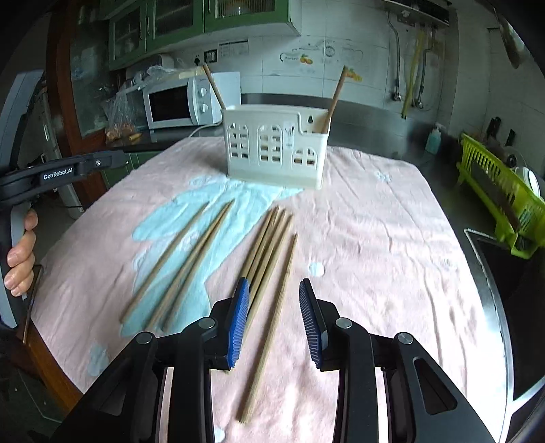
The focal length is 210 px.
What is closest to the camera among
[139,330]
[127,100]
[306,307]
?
[306,307]

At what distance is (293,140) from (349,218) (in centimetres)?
16.0

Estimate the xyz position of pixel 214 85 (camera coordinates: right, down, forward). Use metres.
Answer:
(-0.099, -0.251, 0.286)

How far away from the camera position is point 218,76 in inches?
27.86

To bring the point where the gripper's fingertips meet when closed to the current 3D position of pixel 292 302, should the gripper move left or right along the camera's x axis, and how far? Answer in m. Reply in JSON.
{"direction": "right", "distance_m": 0.022}

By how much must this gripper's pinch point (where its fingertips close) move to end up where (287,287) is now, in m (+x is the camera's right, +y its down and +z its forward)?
(0.017, 0.027, 0.104)

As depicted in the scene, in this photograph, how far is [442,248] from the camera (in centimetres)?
26.8

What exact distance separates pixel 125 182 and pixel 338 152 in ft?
1.903

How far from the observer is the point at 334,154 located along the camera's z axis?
52.5cm

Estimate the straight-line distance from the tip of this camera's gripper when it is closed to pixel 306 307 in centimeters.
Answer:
3.4

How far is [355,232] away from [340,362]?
0.848 ft

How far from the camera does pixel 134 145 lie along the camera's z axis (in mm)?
787

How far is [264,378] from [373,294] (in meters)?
0.154

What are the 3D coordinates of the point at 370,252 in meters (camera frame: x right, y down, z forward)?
(0.137, 0.029, 0.267)

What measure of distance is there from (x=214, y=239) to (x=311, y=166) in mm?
211

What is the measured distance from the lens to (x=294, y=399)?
141 mm

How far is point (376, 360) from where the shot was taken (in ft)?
0.204

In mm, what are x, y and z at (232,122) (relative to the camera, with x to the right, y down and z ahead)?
(-71, -198, 338)

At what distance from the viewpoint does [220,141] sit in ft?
2.005

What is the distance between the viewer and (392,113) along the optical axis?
84.1 centimetres

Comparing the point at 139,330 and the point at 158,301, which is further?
the point at 158,301

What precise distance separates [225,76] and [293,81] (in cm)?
36.7

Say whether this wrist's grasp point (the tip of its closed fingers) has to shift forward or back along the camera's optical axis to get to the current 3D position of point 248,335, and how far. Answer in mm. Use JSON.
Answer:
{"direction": "forward", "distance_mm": 62}

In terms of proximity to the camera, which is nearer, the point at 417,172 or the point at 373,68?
the point at 417,172

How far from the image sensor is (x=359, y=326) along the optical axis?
0.239 feet

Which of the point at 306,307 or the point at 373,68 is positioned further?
the point at 373,68

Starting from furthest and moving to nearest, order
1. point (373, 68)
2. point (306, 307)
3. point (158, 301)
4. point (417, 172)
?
point (373, 68)
point (417, 172)
point (158, 301)
point (306, 307)
